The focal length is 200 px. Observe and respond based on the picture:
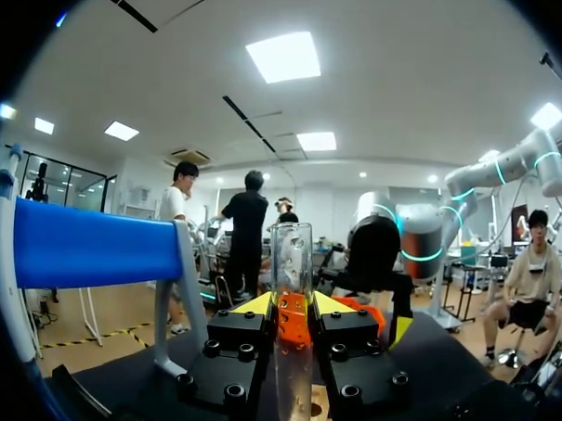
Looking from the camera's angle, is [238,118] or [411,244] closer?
[411,244]

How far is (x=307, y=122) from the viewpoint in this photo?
2624 millimetres

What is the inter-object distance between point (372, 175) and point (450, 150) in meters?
1.973

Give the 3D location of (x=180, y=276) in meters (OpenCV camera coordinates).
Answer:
(-0.125, 0.080, 0.211)

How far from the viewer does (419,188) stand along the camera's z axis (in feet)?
14.931

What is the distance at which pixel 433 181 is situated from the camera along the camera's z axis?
12.756 ft

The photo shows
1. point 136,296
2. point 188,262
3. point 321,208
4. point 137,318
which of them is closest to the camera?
point 188,262

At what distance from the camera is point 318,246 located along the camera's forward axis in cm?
398.0

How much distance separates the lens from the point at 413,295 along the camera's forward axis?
112.07 inches

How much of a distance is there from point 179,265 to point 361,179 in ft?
16.098

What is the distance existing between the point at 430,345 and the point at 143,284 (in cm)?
376.1

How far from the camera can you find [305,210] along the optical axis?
17.429 ft

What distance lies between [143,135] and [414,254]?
13.089 ft

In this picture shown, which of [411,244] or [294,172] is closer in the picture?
[411,244]

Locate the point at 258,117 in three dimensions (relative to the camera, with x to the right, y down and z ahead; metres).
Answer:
(-0.322, -1.309, 2.538)

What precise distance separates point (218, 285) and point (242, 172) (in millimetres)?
3548

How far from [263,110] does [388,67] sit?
5.420ft

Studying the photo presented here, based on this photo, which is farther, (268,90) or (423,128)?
(423,128)

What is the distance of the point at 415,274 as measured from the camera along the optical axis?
1.124 ft

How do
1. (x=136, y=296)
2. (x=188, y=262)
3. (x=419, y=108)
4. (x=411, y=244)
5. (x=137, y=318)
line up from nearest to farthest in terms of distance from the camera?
1. (x=188, y=262)
2. (x=411, y=244)
3. (x=137, y=318)
4. (x=419, y=108)
5. (x=136, y=296)

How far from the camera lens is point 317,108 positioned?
2.276 meters

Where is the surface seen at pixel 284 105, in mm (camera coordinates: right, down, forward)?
(33, -1343, 2257)

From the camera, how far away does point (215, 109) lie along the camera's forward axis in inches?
91.83
